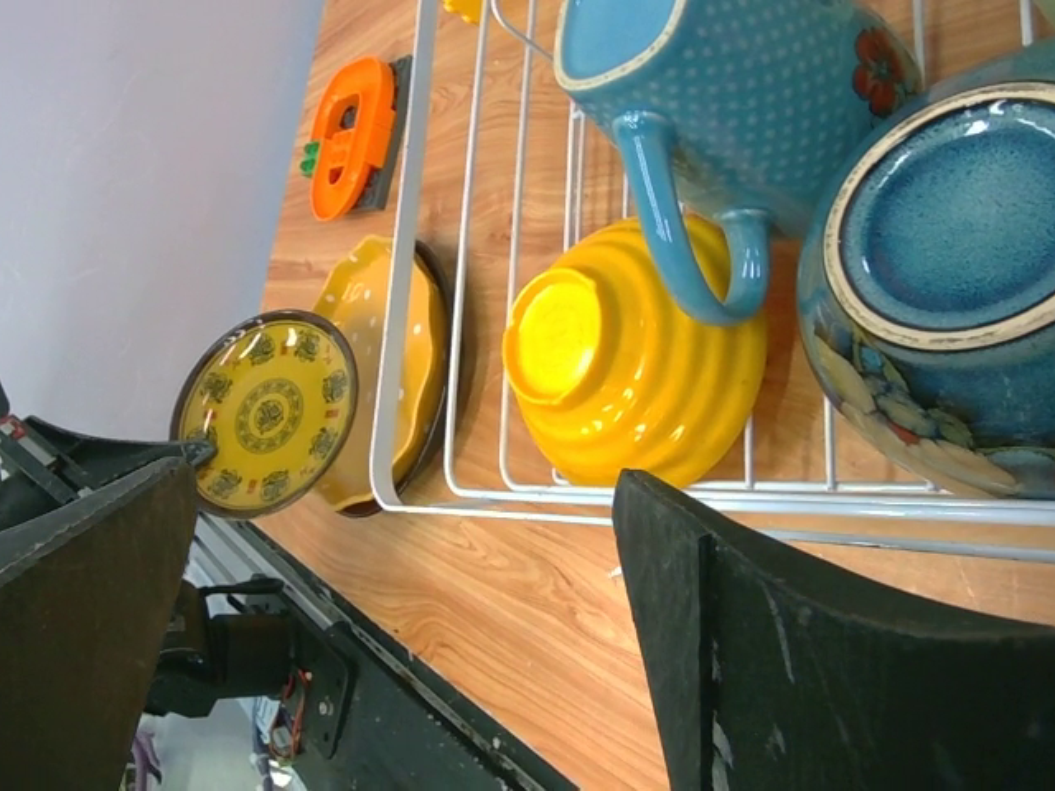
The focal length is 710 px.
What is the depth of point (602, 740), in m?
0.32
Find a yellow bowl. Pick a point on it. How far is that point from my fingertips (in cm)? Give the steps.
Where the fingertips would meet: pixel (401, 477), depth ≈ 14.9 cm
Yellow bowl: pixel (633, 379), depth ≈ 26.0 cm
Ahead = object depth − fingertip depth = 26.0 − 14.9 = 11.1 cm
Right of the fingertips ≈ 8.1 cm
Down from the fingertips ≈ -2.2 cm
Distance = √(ahead² + right² + down²) = √(11.1² + 8.1² + (-2.2)²) = 13.9 cm
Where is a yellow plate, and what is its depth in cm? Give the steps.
Location: (269, 391)
Opposite edges: (208, 439), (355, 375)
Size in pixels = √((355 − 208)² + (439 − 375)²) = 160 px
True size ≈ 11.5 cm
Distance from the camera = focal length × true size / size in pixels = 710 × 11.5 / 160 = 51.0 cm
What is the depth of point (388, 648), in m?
0.48
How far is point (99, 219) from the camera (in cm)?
72.1
